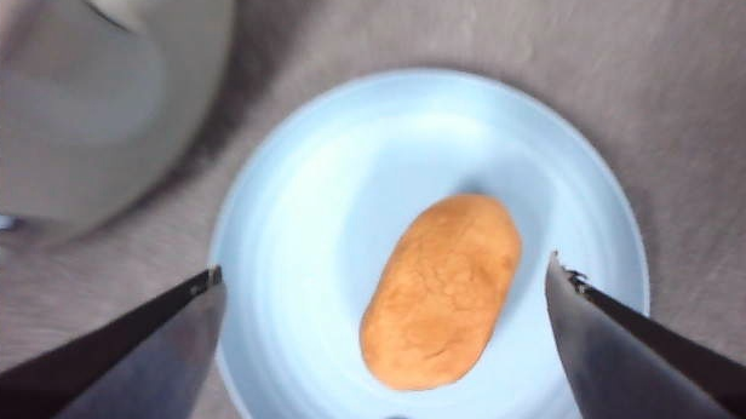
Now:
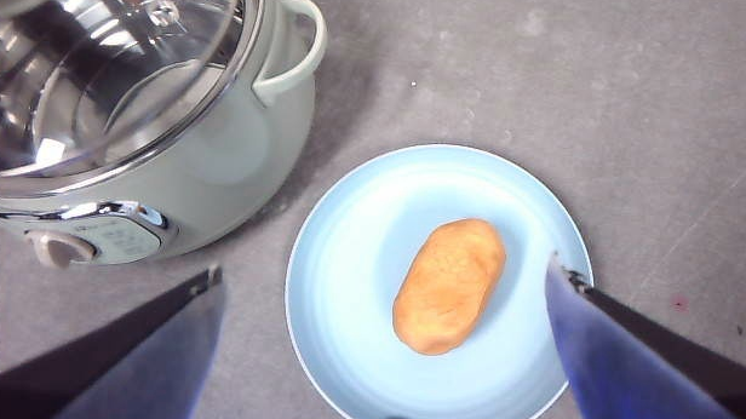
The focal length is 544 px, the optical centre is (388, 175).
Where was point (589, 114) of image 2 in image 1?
[649, 12]
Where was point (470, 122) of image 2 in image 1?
[470, 27]
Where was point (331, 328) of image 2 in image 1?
[277, 339]
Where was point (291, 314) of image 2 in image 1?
hidden
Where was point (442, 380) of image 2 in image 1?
[430, 409]
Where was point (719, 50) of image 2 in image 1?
out of view
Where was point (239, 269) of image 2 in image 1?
[153, 253]
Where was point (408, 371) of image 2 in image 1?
[384, 396]
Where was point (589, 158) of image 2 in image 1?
[645, 83]
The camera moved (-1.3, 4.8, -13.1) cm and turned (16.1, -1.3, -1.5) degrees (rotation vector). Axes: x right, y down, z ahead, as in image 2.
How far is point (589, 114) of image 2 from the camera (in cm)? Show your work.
In image 1: (649, 12)
Lens distortion: small
Corrected for the turn = (649, 12) rotated by (-16.1, 1.3, 1.5) degrees = (655, 175)
Parallax in x = 655 - 589 = 66 px
Pixels from centre = 655 - 388 = 267 px
Depth = (focal length * move right - pixels from centre * move ahead) / parallax = (544 * (-1.3) - 267 * (-13.1)) / 66 = (-707.2 - (-3497.7)) / 66 = 2790.5 / 66 = 42.3 cm
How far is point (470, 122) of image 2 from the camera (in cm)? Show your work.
In image 1: (470, 27)
Lens distortion: small
Corrected for the turn = (470, 27) rotated by (-16.1, 1.3, 1.5) degrees = (481, 185)
Parallax in y = 185 - 122 = 63 px
Pixels from centre = 185 - 175 = 10 px
Depth = (focal length * move down - pixels from centre * move ahead) / parallax = (544 * 4.8 - 10 * (-13.1)) / 63 = (2611.2 - (-131)) / 63 = 2742.2 / 63 = 43.5 cm
